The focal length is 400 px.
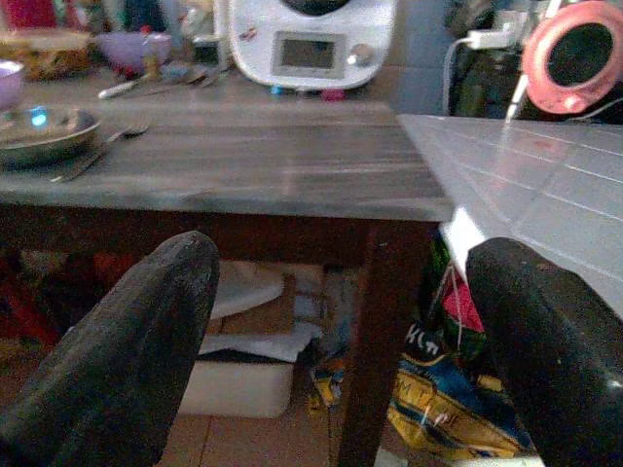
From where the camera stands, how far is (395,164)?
0.473m

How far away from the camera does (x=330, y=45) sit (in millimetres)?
698

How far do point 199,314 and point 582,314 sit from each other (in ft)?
0.243

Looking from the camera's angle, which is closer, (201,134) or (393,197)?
(393,197)

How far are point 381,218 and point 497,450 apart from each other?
0.618 metres

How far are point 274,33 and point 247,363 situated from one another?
0.641 metres

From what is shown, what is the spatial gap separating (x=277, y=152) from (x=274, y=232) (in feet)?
0.452

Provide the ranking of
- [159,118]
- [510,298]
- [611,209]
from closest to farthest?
[510,298] < [611,209] < [159,118]

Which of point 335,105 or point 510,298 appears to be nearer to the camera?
point 510,298

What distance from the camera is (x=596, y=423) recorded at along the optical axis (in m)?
0.059

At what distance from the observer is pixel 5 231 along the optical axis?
0.391m

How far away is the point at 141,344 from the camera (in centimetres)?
6.3

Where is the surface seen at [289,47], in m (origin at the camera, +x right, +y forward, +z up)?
(-0.037, 0.702, 0.324)

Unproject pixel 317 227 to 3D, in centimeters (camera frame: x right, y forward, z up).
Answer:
(0.7, 37.8, 0.0)

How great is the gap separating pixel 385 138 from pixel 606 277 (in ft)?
1.056

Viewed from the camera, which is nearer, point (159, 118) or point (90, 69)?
point (159, 118)

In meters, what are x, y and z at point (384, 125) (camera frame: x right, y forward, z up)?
(0.117, 0.612, 0.159)

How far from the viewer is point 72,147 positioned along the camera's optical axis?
1.322ft

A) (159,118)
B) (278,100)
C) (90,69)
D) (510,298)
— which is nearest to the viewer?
(510,298)

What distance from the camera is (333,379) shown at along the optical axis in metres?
0.883

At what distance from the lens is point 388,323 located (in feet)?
1.484

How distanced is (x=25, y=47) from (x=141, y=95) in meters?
0.217

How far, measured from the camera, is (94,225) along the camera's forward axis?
383mm
